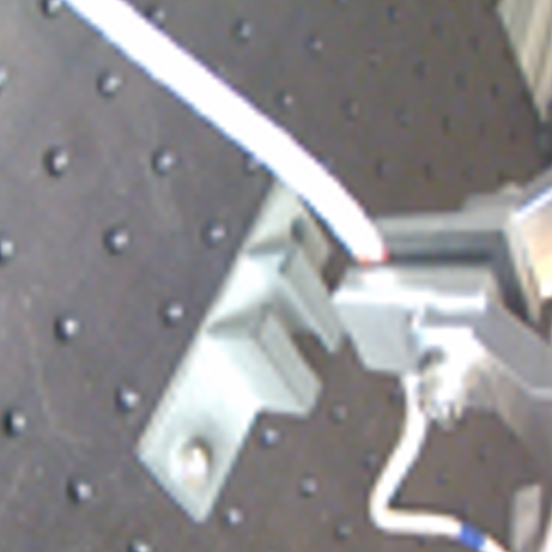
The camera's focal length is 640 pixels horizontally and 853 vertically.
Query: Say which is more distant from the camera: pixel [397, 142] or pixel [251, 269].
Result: The farther one is pixel [397, 142].
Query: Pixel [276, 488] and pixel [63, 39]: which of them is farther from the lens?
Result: The farther one is pixel [276, 488].
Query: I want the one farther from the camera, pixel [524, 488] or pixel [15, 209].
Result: Pixel [524, 488] is further away.
